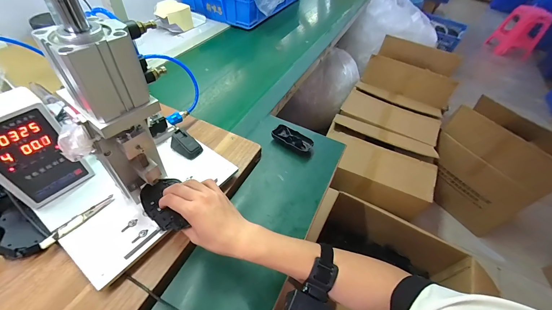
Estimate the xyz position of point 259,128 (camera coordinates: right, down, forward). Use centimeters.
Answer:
(-4.6, -7.2, 69.1)

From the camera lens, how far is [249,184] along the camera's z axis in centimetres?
57.1

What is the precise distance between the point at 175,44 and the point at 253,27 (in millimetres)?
355

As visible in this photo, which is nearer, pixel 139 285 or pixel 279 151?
pixel 139 285

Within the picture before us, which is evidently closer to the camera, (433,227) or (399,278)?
(399,278)

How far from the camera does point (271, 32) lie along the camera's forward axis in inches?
50.53

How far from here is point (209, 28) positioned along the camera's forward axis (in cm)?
112.2

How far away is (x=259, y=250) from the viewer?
361 mm

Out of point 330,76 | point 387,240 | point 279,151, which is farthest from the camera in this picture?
point 330,76

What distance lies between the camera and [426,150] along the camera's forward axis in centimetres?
128.9

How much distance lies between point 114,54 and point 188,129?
399mm

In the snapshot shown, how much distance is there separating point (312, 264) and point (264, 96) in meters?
0.582

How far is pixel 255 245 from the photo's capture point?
362 millimetres

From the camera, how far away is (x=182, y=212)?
0.363 meters

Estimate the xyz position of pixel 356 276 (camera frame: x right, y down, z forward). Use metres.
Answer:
(0.117, 0.175, 0.360)

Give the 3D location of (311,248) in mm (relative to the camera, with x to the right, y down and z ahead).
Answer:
(54, 141, 378)

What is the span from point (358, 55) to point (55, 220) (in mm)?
1826

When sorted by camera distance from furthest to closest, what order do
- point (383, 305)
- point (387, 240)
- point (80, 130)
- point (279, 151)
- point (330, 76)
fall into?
point (330, 76)
point (387, 240)
point (279, 151)
point (383, 305)
point (80, 130)

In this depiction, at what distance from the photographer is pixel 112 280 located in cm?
38.4

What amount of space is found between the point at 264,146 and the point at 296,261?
34.4 centimetres

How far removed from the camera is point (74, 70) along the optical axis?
22.3 cm

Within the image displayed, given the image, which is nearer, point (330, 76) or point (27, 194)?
point (27, 194)

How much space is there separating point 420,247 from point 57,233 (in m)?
1.148
